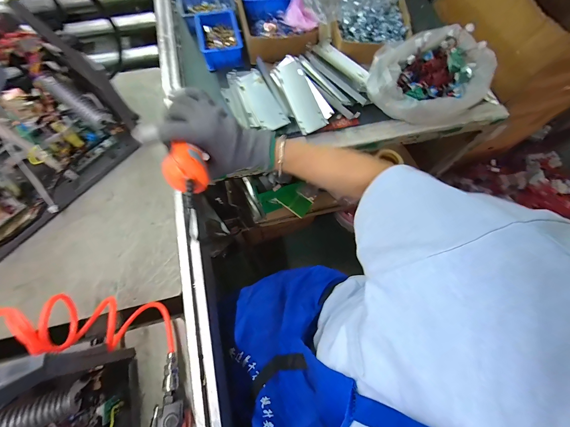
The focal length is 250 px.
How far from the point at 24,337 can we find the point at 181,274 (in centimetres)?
21.3

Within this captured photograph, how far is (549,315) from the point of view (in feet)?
0.386

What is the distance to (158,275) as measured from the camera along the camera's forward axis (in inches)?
18.73

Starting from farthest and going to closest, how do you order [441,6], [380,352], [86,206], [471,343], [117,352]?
[441,6], [86,206], [117,352], [380,352], [471,343]

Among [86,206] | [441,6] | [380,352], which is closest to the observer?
[380,352]

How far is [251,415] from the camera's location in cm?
49.3

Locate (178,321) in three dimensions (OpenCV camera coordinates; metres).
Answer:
(-0.194, 0.196, 0.446)

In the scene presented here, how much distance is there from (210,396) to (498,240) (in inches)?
18.24

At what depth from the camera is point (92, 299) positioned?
0.454 meters

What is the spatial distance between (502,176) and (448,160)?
0.418m

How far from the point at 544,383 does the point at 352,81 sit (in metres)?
0.613

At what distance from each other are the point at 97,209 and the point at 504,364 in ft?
2.136

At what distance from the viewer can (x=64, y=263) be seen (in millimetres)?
478

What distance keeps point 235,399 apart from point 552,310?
53.7 centimetres

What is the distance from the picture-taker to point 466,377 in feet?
0.433

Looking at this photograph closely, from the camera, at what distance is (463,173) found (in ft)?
3.471

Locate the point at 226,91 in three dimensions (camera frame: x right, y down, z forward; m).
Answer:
(-0.140, -0.290, 0.585)

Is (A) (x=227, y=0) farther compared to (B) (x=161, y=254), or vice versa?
(A) (x=227, y=0)

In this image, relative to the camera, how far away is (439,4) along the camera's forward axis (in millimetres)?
914

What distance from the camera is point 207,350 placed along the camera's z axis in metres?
0.433

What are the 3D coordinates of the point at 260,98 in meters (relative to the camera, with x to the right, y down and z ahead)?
(-0.057, -0.266, 0.567)

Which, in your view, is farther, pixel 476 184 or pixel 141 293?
pixel 476 184

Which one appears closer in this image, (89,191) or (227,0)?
(89,191)
